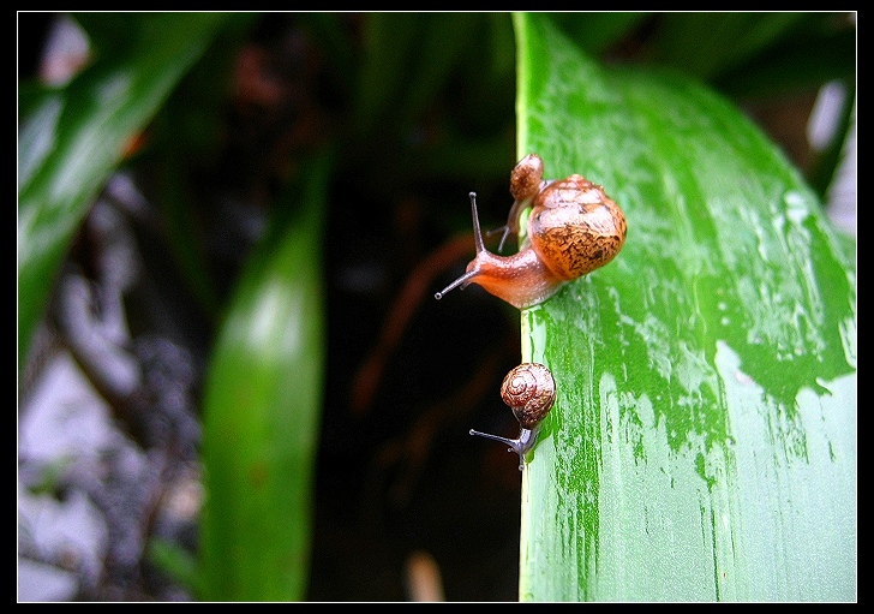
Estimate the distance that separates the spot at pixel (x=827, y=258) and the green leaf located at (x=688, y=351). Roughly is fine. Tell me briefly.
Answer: Estimated: 0.03 m.
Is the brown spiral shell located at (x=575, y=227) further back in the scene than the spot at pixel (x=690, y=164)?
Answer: no
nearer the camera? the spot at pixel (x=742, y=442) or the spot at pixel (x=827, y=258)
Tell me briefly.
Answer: Closer: the spot at pixel (x=742, y=442)
